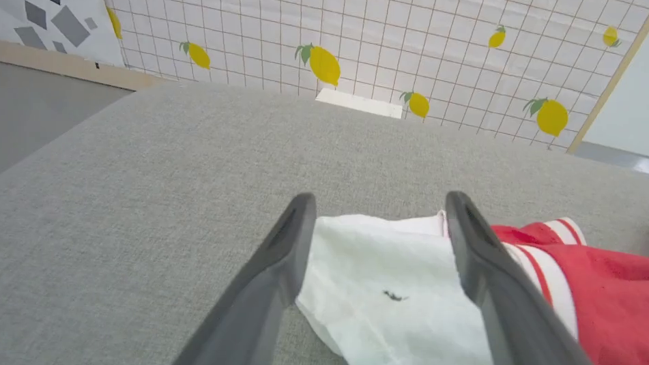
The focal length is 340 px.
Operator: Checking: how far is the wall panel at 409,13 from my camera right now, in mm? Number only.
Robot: 713
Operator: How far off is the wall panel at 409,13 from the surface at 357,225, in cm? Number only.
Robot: 70
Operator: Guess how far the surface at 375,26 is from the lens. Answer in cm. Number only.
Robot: 75
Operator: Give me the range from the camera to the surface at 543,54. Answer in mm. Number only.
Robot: 683
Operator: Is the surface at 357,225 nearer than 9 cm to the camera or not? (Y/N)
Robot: N
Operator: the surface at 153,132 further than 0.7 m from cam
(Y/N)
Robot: N
